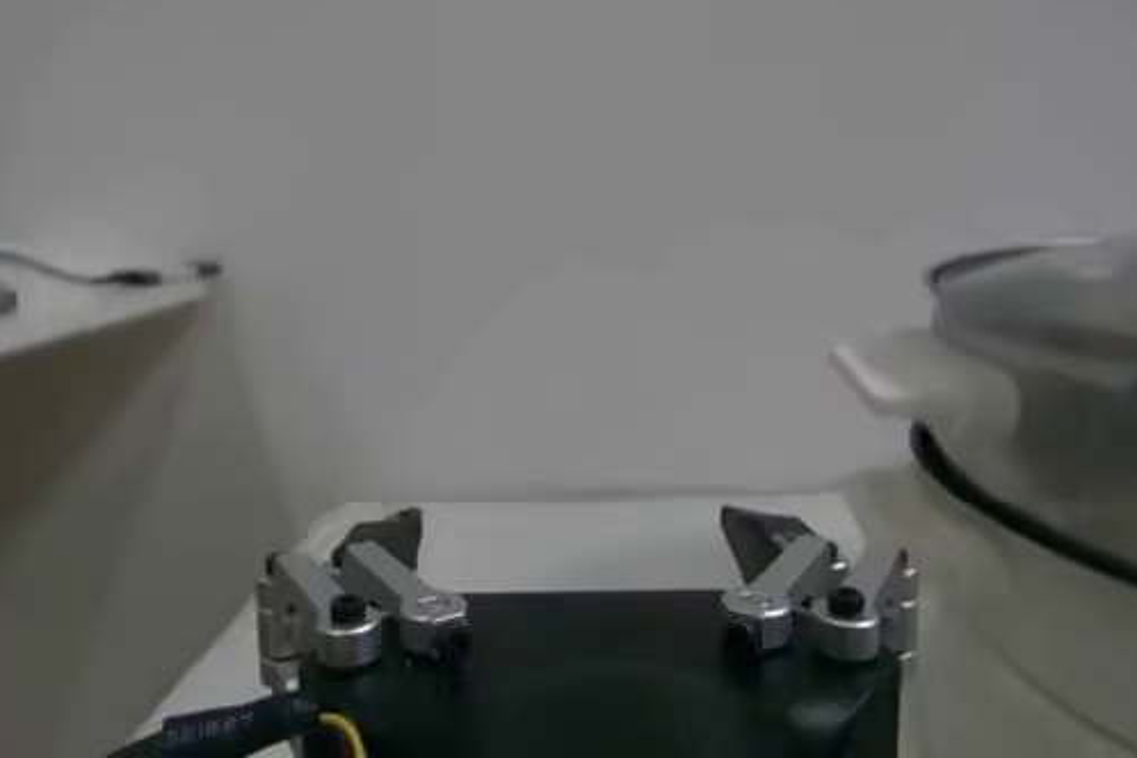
The overall length of the white handle at (916, 380) works out to 7.3 cm.
